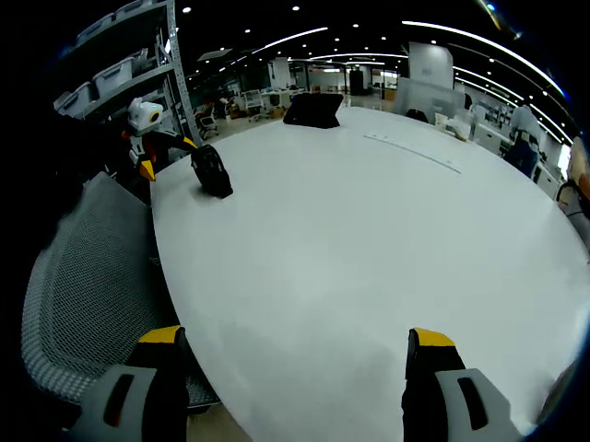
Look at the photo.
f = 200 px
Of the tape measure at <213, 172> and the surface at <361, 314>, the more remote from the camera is the tape measure at <213, 172>.
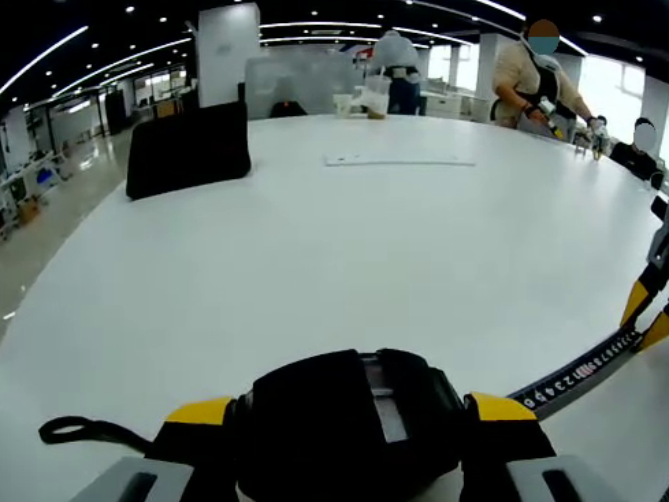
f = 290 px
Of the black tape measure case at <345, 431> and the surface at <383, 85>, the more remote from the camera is the surface at <383, 85>.
